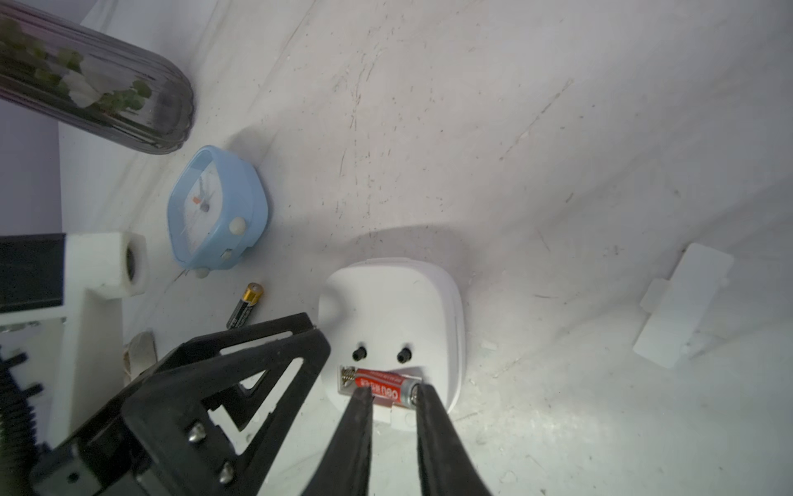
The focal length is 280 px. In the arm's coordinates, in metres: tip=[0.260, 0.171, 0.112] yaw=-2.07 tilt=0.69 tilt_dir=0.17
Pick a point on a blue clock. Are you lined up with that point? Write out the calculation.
Blue clock: at (205, 193)
Going straight down, the gripper lands at: (443, 351)
Error right in the image ≈ -0.223 m
Error up in the image ≈ 0.099 m
Image right, in the arm's axes = (cos(yaw), sin(yaw)) = (cos(-2.07), sin(-2.07)) = (-0.479, -0.878)
Image up, in the arm's axes = (-sin(yaw), cos(yaw)) = (0.878, -0.479)
Move = error right * image right + error up * image up = -0.223 * (-0.479, -0.878) + 0.099 * (0.878, -0.479) = (0.194, 0.148) m
New position = tip + move = (0.260, 0.171) + (0.194, 0.148) = (0.454, 0.319) m
Distance to move = sqrt(0.194^2 + 0.148^2) = 0.244 m
Lined up (within 0.02 m)? 0.244 >= 0.02, so no
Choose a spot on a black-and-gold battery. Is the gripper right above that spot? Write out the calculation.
Black-and-gold battery: at (254, 290)
Going straight down, the gripper lands at: (443, 351)
Error right in the image ≈ -0.185 m
Error up in the image ≈ 0.018 m
Image right, in the arm's axes = (cos(yaw), sin(yaw)) = (cos(-2.07), sin(-2.07)) = (-0.479, -0.878)
Image up, in the arm's axes = (-sin(yaw), cos(yaw)) = (0.878, -0.479)
Move = error right * image right + error up * image up = -0.185 * (-0.479, -0.878) + 0.018 * (0.878, -0.479) = (0.104, 0.154) m
New position = tip + move = (0.260, 0.171) + (0.104, 0.154) = (0.364, 0.325) m
Distance to move = sqrt(0.104^2 + 0.154^2) = 0.186 m
Lined up (within 0.02 m)? 0.186 >= 0.02, so no
